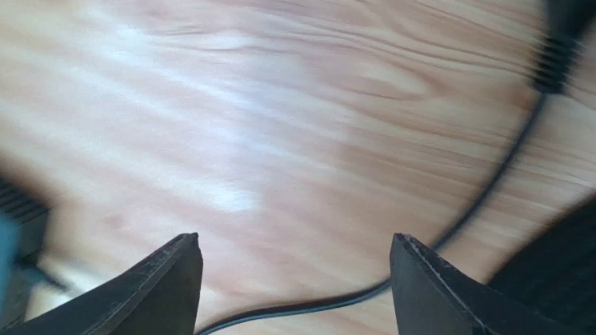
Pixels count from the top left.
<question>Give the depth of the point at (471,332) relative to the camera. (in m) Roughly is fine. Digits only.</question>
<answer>0.08</answer>
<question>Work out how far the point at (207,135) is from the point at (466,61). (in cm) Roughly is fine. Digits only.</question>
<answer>10</answer>
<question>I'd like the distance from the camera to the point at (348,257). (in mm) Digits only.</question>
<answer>212</answer>
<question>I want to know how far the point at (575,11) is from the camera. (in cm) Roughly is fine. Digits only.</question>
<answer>15</answer>
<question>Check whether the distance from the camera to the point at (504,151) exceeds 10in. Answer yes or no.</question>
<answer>No</answer>
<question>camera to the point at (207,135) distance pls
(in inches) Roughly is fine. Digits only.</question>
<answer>8</answer>
